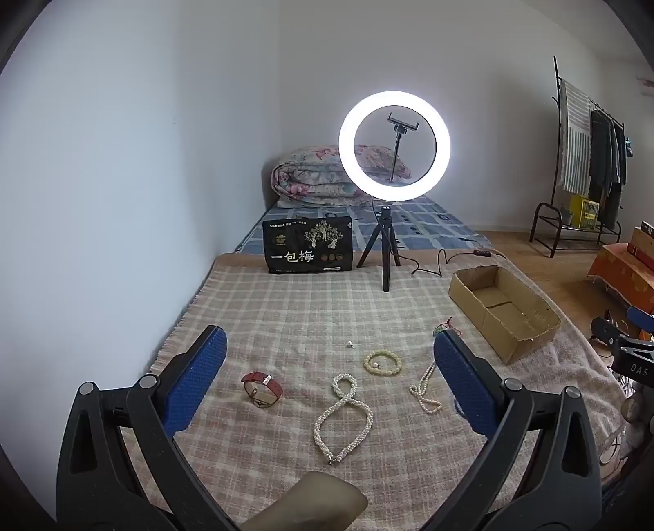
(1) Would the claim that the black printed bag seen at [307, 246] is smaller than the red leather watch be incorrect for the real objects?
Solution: yes
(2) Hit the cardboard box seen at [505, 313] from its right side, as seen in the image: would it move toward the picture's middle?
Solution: yes
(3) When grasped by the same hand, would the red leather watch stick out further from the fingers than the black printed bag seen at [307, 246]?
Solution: no
